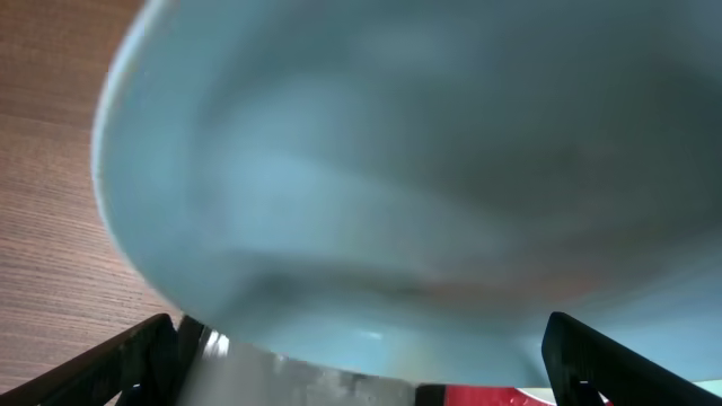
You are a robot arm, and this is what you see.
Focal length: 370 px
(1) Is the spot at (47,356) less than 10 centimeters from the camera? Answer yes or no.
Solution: No
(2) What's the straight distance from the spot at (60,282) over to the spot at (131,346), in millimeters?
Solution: 264 millimeters
